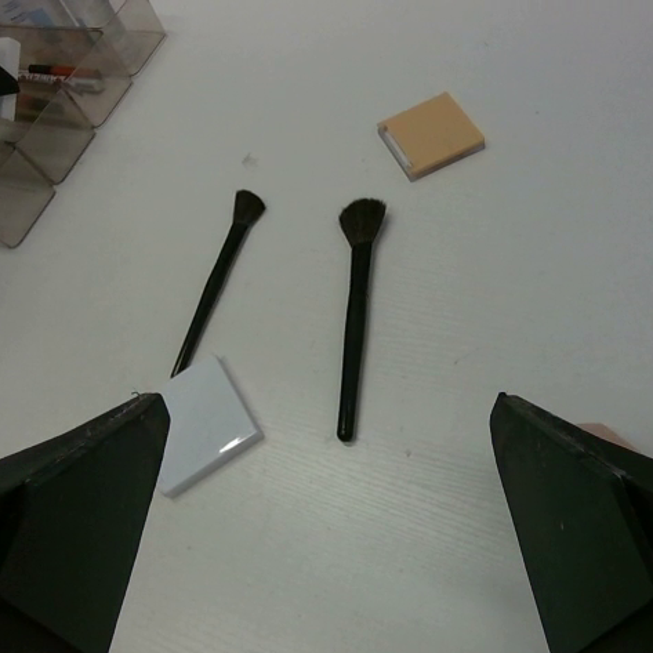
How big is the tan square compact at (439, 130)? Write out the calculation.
True size ≈ 6.8 cm
Edges: (392, 153), (468, 117)
Size in pixels = √((468 - 392)² + (153 - 117)²) = 84 px
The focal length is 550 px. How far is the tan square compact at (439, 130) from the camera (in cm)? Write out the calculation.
Distance from the camera = focal length · true size / size in pixels = 550 · 6.8 / 84 = 44.5 cm
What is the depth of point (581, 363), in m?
0.338
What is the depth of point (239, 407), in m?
0.372
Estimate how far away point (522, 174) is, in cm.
41.5
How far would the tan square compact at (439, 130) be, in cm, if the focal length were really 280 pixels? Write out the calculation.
Distance from the camera = focal length · true size / size in pixels = 280 · 6.8 / 84 = 22.7 cm
